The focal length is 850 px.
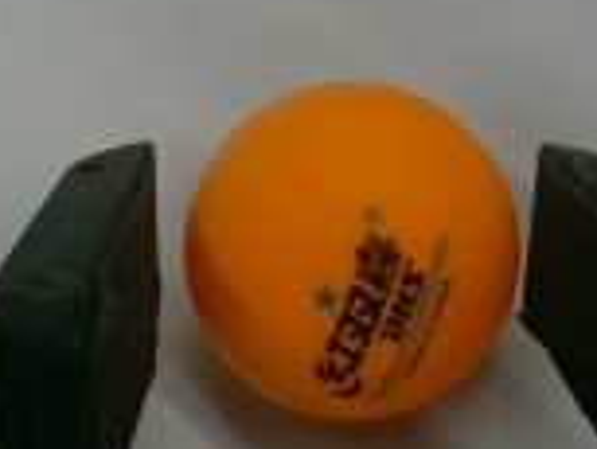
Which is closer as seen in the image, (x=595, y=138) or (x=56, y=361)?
(x=56, y=361)

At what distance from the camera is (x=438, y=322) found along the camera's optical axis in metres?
0.076

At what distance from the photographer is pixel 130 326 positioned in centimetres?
7.9

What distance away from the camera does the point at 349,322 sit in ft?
0.243

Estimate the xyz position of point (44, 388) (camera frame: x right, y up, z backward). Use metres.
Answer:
(-0.020, -0.013, -0.067)

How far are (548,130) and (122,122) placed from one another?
2.54 inches

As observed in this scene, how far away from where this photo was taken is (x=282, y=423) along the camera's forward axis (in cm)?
11.7

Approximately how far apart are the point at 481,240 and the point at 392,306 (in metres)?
0.011

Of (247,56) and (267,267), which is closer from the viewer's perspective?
(267,267)

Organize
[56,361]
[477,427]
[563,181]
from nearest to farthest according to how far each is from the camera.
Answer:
1. [56,361]
2. [563,181]
3. [477,427]

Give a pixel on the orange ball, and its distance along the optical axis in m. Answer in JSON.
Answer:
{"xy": [353, 251], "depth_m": 0.073}

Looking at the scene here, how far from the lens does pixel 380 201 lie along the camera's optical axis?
0.243 feet

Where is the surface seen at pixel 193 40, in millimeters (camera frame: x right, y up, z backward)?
(-16, 29, -130)

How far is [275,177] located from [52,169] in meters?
0.057

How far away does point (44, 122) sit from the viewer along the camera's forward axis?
0.411 ft

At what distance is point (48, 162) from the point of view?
0.406 feet

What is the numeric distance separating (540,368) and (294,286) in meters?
0.059

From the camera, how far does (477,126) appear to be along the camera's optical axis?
0.424ft
